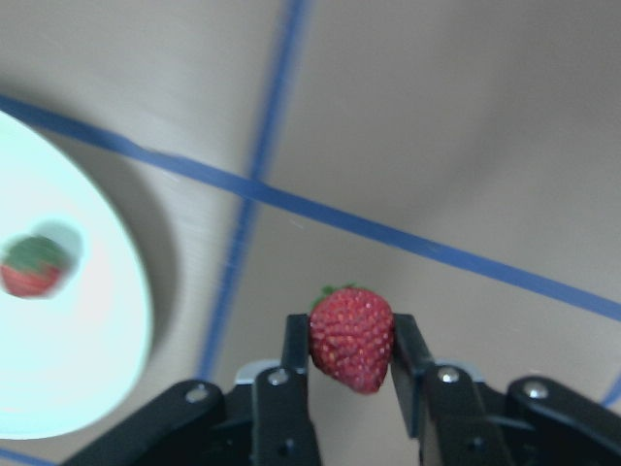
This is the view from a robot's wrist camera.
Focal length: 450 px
Operator: Along the viewing direction, how far away is the spot at (195, 416) in cm? Roughly is fine.
Robot: Estimated at 10 cm.
Operator: Depth of the spot at (330, 163) from the viewer in cm? Roughly is fine.
Robot: Its depth is about 22 cm.
Operator: Report the point-to-point distance between the spot at (57, 73) and the spot at (592, 287). Give it in cm. Roughly is fine.
Robot: 29 cm
Operator: For this image, is the spot at (592, 287) less than 20 cm away from the camera?
Robot: no
Operator: Between the spot at (57, 73) and the spot at (508, 396), which is further from where the shot was taken?
Robot: The spot at (57, 73) is the farther one.
Operator: Can you tell how far the spot at (298, 200) is from the camera in cm? Roughly is fine.
Robot: Looks like 23 cm.
Operator: How far into the scene is the spot at (328, 324), counting from the camera in cm? Roughly is fine.
Robot: The depth is 15 cm.
